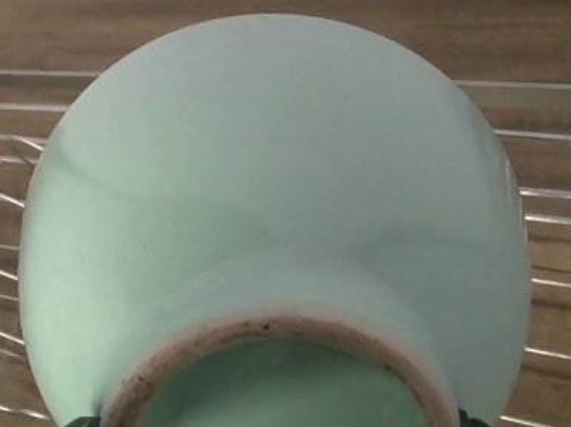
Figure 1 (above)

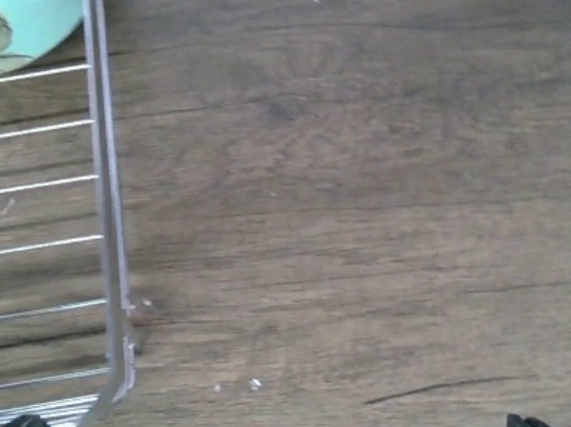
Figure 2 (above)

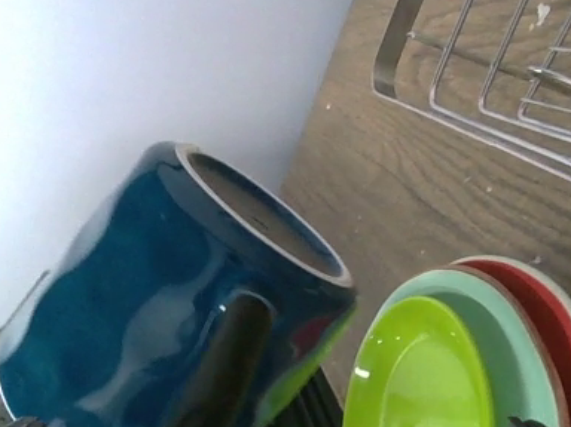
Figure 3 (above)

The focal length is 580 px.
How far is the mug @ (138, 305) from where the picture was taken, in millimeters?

149 mm

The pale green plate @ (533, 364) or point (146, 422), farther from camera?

the pale green plate @ (533, 364)

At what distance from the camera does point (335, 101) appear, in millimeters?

662 mm

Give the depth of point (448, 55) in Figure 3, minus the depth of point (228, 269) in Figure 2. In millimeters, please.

171 mm

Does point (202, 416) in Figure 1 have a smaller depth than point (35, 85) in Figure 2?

yes

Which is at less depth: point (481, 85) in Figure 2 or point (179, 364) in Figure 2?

point (179, 364) in Figure 2

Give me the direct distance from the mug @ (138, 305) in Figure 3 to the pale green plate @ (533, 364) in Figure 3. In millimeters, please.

173 mm

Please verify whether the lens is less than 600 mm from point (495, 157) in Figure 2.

yes

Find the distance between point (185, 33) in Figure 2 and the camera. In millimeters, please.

323 mm

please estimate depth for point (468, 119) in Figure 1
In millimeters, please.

103 mm

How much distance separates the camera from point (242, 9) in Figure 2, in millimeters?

328 mm

